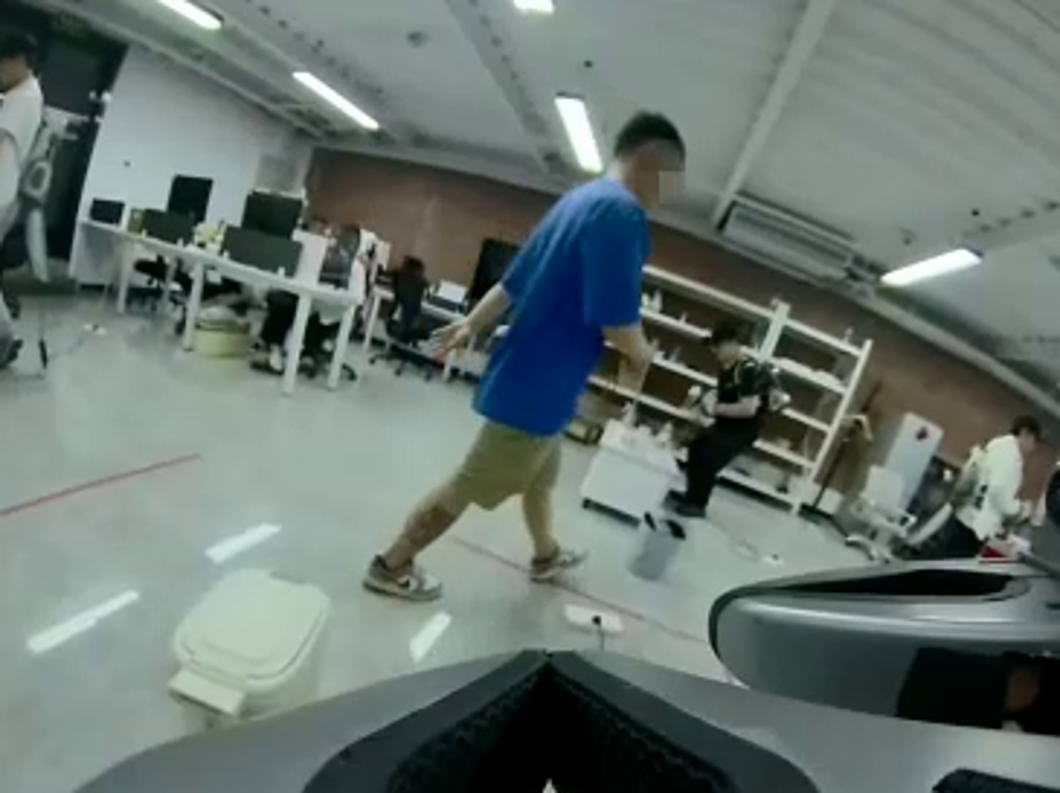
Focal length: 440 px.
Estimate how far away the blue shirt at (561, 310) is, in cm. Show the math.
True size ≈ 67.8 cm
Opposite edges: (488, 419), (634, 202)
Size in pixels = √((634 − 488)² + (419 − 202)²) = 262 px
Distance = focal length × true size ÷ size in pixels = 440 × 67.8 ÷ 262 = 113.9 cm
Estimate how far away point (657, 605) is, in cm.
178.5
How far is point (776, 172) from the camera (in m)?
3.06
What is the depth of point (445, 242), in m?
5.21
